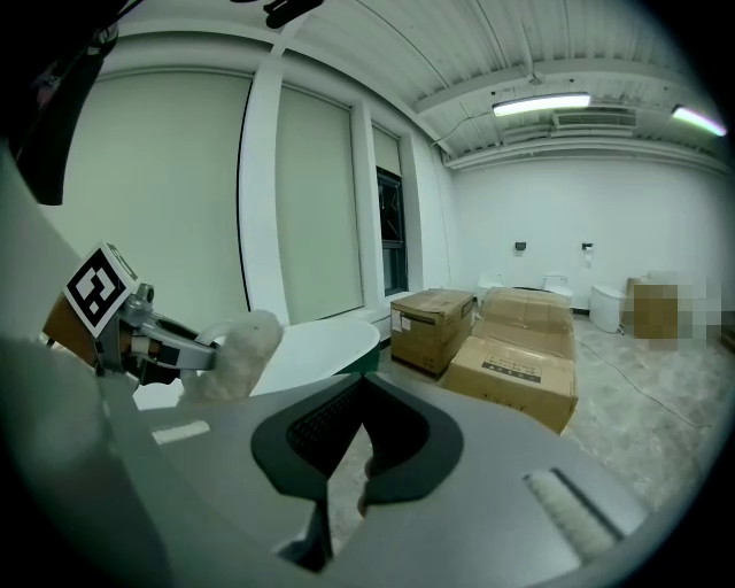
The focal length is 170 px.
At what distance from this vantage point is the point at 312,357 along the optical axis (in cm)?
107.8

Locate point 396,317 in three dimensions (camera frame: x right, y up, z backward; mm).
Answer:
(250, -202, -1315)

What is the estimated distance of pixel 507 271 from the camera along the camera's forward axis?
2351mm

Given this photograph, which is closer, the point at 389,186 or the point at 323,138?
the point at 323,138

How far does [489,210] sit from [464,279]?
1.249 metres

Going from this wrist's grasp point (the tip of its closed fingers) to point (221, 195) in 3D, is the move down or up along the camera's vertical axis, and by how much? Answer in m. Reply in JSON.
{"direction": "up", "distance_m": 0.650}

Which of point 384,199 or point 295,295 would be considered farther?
point 384,199

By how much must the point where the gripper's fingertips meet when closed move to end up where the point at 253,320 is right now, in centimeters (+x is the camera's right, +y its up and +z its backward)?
(-11.7, 2.0, -6.8)

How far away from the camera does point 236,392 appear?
0.136m

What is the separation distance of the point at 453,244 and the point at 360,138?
2.073 m

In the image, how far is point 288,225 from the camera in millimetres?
1147

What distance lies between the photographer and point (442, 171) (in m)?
2.336

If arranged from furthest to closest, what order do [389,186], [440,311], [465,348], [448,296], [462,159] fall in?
[462,159], [389,186], [448,296], [440,311], [465,348]

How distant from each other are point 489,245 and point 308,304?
2.883m

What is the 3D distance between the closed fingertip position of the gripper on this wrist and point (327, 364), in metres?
1.113

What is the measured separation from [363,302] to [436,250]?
1.321 metres

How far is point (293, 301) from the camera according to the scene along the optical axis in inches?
48.20

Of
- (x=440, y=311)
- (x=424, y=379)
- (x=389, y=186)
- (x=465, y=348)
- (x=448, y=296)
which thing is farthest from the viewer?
(x=389, y=186)

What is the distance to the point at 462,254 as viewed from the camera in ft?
9.176

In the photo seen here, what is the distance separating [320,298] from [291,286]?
263 millimetres

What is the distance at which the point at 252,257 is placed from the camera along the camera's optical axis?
2.878 ft

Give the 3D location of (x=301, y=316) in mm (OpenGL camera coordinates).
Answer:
(-476, -191, -1277)

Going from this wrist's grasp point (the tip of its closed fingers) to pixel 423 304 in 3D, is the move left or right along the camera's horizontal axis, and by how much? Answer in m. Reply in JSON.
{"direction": "right", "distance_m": 0.447}

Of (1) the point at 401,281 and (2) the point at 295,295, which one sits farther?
(1) the point at 401,281

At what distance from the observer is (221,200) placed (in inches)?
32.79

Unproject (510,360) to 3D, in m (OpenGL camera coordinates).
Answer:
(0.639, -0.301, -0.602)

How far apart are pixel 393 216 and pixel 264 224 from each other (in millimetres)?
1620
